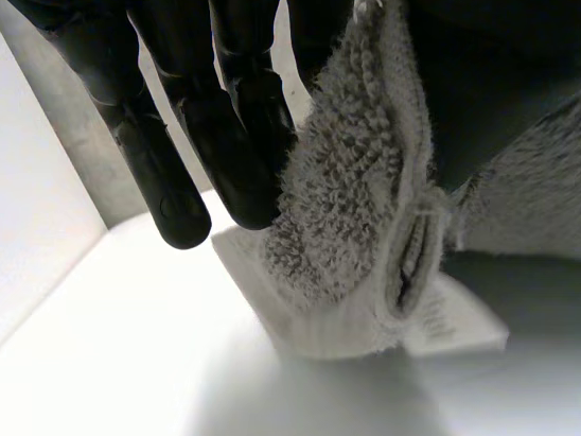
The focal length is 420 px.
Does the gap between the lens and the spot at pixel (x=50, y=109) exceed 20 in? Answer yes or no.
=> yes
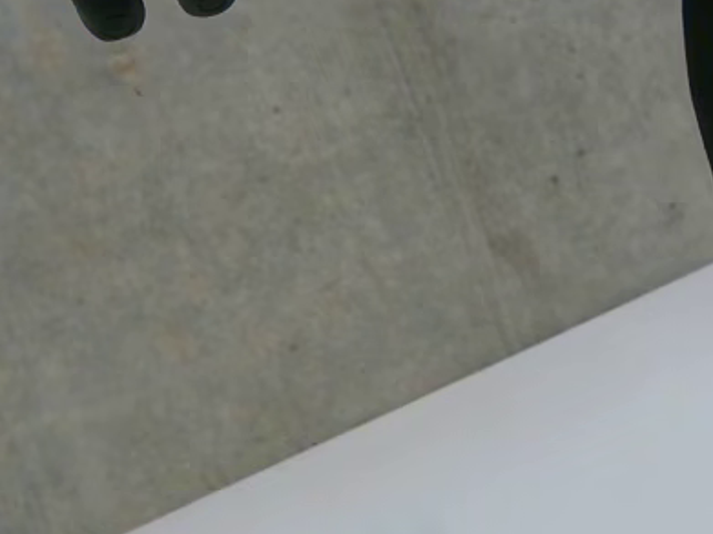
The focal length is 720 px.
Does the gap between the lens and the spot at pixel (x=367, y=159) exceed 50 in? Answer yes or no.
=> no
